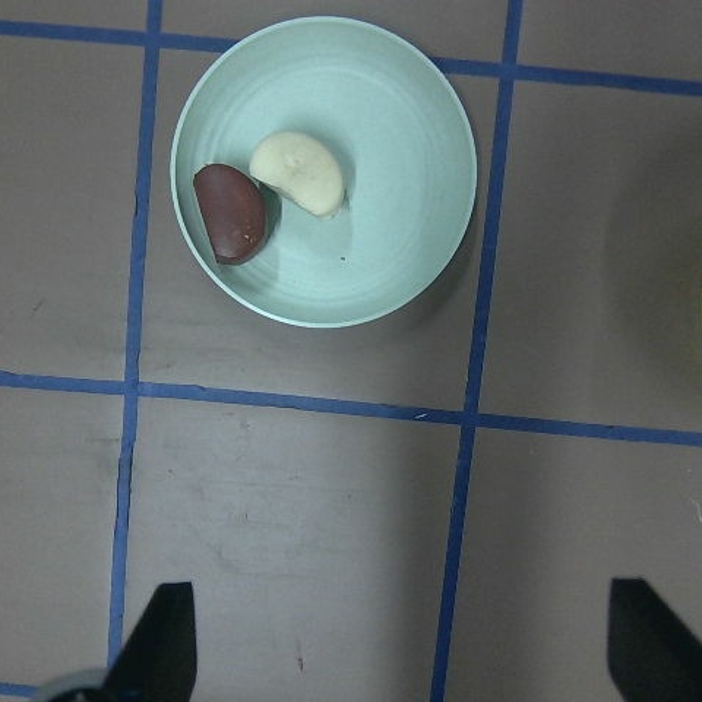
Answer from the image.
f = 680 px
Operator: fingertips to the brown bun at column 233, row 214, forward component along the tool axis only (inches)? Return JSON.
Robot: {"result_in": 11.1}
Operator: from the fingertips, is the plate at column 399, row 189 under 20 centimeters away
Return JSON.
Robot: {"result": false}
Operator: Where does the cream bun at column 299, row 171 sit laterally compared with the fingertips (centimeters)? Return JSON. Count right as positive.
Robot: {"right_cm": -4.1}
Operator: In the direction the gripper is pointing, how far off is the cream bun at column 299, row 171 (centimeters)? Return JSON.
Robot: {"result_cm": 28.3}
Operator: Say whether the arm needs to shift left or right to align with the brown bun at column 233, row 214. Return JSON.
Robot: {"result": "left"}
